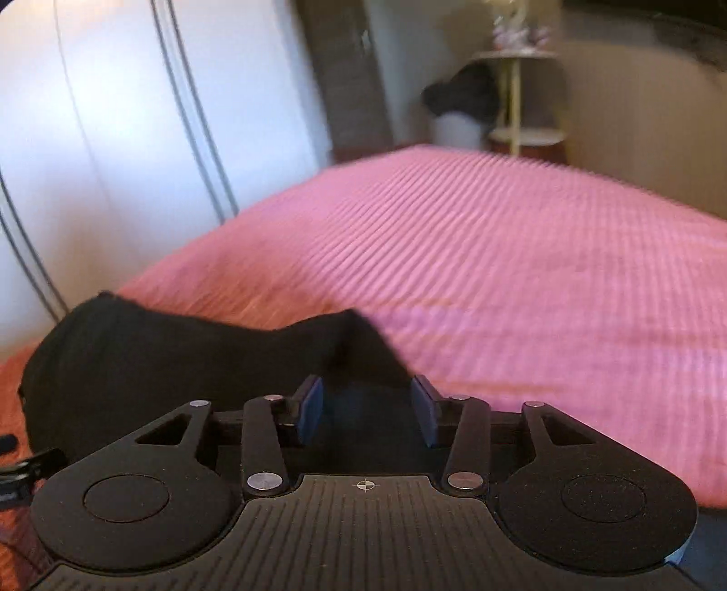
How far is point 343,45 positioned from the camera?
215.0cm

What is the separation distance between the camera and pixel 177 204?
117.1 centimetres

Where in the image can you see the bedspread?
(500, 273)

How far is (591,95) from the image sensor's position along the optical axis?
1.196m

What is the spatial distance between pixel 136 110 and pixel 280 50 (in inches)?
25.61

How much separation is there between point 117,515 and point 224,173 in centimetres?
142.8

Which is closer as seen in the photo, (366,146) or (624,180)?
(624,180)

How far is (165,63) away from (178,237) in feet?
2.475

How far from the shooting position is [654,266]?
0.223m

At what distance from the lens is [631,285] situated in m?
0.215

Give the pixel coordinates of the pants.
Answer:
(159,359)

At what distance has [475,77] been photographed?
1450 mm

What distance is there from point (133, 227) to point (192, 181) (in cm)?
31.4

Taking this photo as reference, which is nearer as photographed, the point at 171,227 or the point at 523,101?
the point at 171,227

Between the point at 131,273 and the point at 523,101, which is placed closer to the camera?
the point at 131,273

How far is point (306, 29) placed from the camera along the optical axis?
7.107 ft

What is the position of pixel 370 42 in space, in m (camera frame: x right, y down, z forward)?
(0.012, -2.040, 2.021)

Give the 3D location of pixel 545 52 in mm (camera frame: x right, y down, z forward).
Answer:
(793, -1136, 1027)

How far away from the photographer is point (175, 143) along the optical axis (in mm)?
1054
